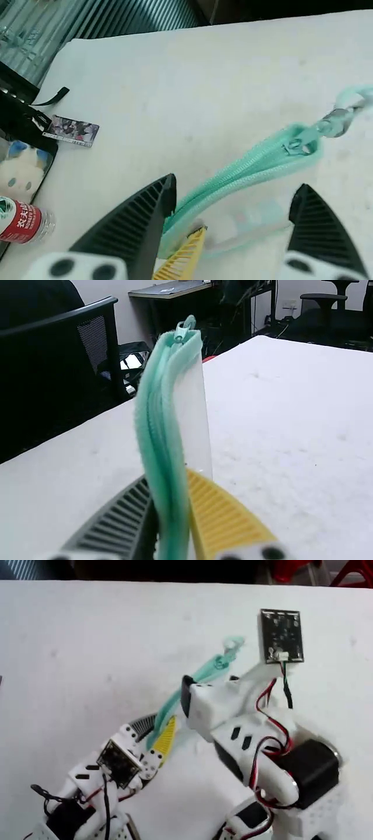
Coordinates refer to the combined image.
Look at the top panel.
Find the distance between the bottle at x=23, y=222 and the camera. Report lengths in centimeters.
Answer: Measured from the camera, the bottle at x=23, y=222 is 42.3 cm away.
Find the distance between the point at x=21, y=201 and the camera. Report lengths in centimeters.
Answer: Measured from the camera, the point at x=21, y=201 is 48.9 cm away.
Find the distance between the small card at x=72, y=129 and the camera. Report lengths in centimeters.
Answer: Measured from the camera, the small card at x=72, y=129 is 55.3 cm away.
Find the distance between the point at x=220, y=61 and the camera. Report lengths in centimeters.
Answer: Measured from the camera, the point at x=220, y=61 is 48.8 cm away.
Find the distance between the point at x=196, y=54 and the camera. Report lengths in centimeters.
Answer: Measured from the camera, the point at x=196, y=54 is 51.5 cm away.
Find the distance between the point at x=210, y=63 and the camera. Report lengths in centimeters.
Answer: Measured from the camera, the point at x=210, y=63 is 49.4 cm away.
